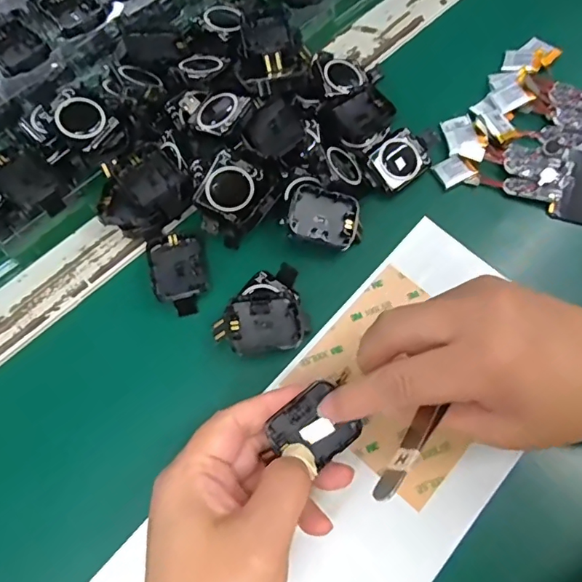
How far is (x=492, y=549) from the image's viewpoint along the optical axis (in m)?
0.29

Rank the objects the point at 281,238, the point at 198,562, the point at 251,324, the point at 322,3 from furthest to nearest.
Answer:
the point at 322,3 > the point at 281,238 > the point at 251,324 > the point at 198,562

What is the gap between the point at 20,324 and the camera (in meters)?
0.30

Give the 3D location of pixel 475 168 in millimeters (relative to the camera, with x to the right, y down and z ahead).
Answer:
(121, -81, 328)

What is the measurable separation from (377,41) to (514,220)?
17.2 centimetres

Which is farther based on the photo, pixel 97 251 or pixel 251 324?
pixel 97 251

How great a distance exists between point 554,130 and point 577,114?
1.9cm

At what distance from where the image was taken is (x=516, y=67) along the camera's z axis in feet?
1.17

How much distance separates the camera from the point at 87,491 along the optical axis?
50.5 cm

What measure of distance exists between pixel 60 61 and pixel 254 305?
0.698ft

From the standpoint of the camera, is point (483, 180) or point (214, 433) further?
point (483, 180)

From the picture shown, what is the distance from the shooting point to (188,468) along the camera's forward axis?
20.9 centimetres

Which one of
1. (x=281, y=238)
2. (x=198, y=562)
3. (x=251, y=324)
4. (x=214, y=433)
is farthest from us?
(x=281, y=238)

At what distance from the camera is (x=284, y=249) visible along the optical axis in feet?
1.02

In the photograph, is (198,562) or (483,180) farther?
(483,180)

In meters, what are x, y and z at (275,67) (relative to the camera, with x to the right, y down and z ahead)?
(-0.010, -0.147, 0.329)

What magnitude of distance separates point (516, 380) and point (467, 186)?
0.17 m

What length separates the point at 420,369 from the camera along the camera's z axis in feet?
0.66

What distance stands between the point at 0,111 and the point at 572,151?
37.2 centimetres

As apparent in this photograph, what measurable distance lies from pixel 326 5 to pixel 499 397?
0.32 meters

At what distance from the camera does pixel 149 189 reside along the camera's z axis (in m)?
0.30

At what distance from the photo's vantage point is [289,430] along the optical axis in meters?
0.24

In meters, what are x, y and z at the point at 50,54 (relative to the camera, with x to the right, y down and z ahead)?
(-0.159, -0.156, 0.329)
